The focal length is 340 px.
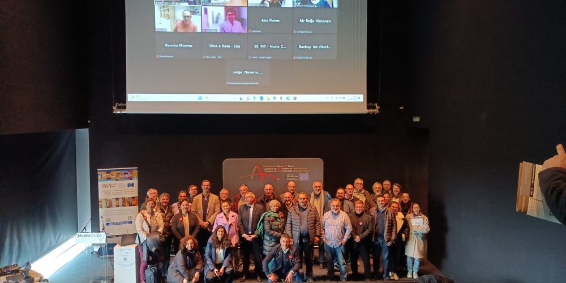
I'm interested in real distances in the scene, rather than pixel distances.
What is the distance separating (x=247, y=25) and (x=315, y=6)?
3.62 feet

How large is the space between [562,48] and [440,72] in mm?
1911

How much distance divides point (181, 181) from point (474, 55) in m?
4.74

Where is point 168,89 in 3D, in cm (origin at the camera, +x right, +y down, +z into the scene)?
(-177, -81, 520)

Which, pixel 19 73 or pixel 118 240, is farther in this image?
pixel 118 240

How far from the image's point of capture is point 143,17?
16.7 ft

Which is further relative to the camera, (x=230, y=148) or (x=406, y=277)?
(x=230, y=148)

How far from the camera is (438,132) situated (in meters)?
4.87

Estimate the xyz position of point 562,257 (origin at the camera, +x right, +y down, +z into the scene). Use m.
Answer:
(2.43, 1.01, 2.92)

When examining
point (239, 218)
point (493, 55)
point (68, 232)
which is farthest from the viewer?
point (68, 232)

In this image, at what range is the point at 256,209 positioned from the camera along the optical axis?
4570 millimetres

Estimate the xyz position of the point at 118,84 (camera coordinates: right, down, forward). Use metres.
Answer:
(-2.76, -0.96, 5.60)

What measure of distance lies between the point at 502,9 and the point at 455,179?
2.13 metres

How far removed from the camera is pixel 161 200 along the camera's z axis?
465 cm

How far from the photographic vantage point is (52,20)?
4680 mm

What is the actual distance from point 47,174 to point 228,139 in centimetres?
279

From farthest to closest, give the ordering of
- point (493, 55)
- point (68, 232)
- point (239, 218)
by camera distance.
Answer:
point (68, 232)
point (239, 218)
point (493, 55)

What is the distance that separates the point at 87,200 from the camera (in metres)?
5.83

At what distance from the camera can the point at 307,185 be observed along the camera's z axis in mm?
5695

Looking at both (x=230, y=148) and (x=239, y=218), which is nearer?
(x=239, y=218)

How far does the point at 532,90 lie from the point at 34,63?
5.67m

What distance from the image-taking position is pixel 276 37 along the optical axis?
5250 millimetres

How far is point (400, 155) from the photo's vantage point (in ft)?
19.7
